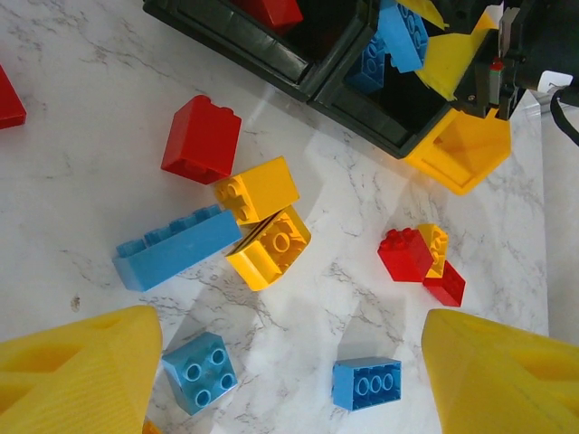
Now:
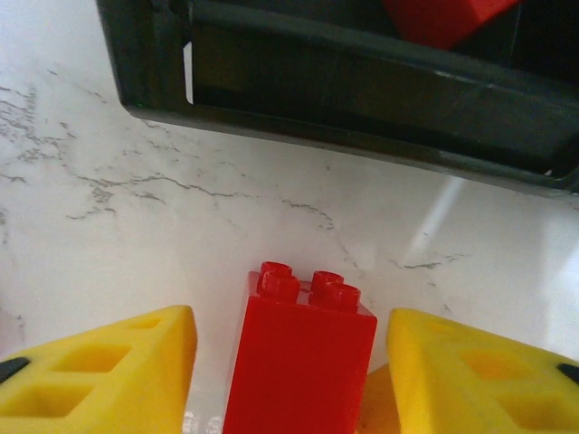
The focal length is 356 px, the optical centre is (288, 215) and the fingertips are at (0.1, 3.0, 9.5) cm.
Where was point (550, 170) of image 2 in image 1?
[296, 82]
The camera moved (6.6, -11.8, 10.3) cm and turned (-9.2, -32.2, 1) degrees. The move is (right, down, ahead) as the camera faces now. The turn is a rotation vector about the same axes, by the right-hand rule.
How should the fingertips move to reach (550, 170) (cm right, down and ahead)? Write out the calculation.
Match in image 1: (296, 82)
Lens distortion: small
Corrected for the turn = (296, 82) rotated by (9.2, 32.2, -1) degrees = (532, -28)
Parallax in y = -28 − 170 = -198 px
Pixels from centre = -28 − 215 = -243 px
Depth = (focal length × move down − pixels from centre × move ahead) ÷ parallax = (356 × (-11.8) − (-243) × 10.3) ÷ (-198) = (-4200.8 − (-2502.9)) ÷ (-198) = -1697.9 ÷ (-198) = 8.6 cm
Right of the camera = (x − centre x) × depth ÷ focal length = (550 − 288) × 8.6 ÷ 356 = 6.3 cm
Down from the camera = (y − centre y) × depth ÷ focal length = (170 − 215) × 8.6 ÷ 356 = -1.1 cm
From the fingertips = (right, down, depth) − fingertips = (6.3, -1.1, 8.6) − (0.1, 3.0, 9.5) = (6.2, -4.1, -0.9) cm
If I closed now, would that point be between the fingertips? no
